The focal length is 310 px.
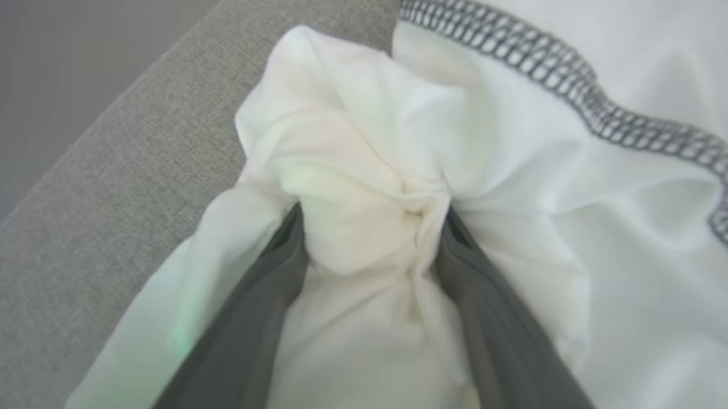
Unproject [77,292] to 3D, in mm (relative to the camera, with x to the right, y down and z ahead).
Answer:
(-100, 31, 103)

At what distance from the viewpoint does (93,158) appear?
109 mm

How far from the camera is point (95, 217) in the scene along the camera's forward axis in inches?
4.15

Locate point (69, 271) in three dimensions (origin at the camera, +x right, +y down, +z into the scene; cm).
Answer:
(-10.4, 2.4, 10.4)

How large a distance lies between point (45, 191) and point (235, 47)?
3.61 inches

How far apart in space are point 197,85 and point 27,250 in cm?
9.0

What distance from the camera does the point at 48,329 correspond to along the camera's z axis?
4.03 inches

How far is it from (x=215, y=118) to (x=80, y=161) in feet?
0.187

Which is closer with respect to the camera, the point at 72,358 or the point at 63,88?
the point at 72,358

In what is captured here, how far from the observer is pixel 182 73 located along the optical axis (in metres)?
0.110

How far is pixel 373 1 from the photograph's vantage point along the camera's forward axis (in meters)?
0.110

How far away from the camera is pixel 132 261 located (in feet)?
0.334

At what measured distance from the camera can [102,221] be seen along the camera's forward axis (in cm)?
10.5

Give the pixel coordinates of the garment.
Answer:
[523, 161]

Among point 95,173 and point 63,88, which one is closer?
point 95,173

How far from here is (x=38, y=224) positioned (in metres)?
0.109

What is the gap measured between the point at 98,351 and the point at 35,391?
0.105ft
